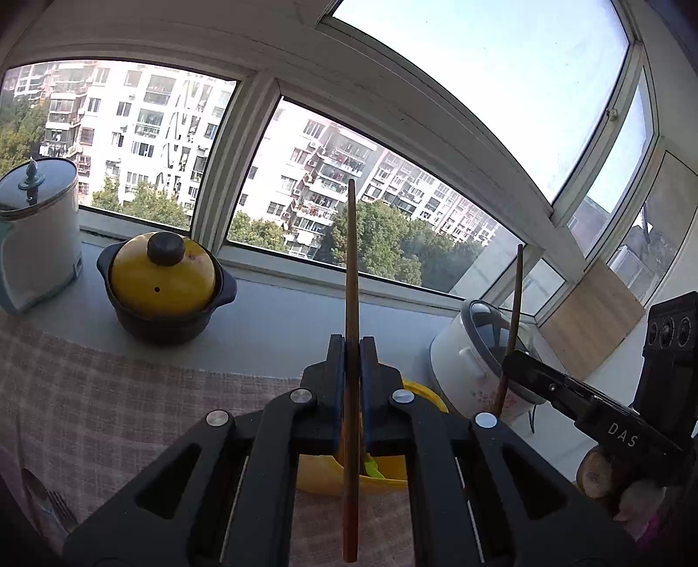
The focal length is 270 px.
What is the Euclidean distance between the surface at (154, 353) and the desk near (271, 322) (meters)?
0.197 meters
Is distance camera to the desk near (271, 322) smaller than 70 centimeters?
yes
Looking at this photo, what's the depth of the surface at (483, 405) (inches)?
15.0 inches
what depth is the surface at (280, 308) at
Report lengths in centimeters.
45.4 centimeters
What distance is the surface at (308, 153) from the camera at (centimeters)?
41.1 centimeters
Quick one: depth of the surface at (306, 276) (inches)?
21.2 inches
